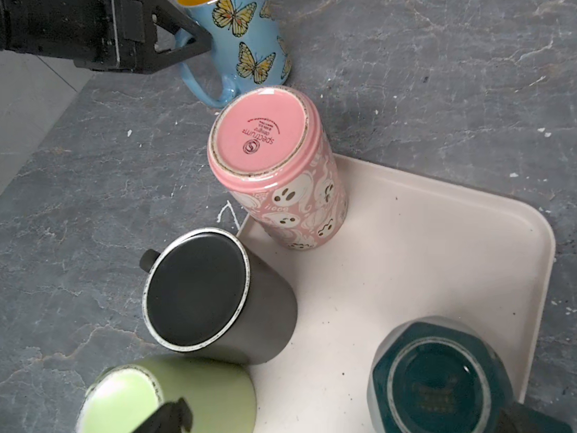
If the tray at (436, 248) were pushed directly away from the centre of the photo, which way would it move in the image, right or left?
A. right B. left
A

If the gripper was sweeping rightward in the camera view to line up with the glazed blue butterfly mug at (213, 6) and stopped now, which describes its error, stopped short or overshot?
A. stopped short B. overshot
B

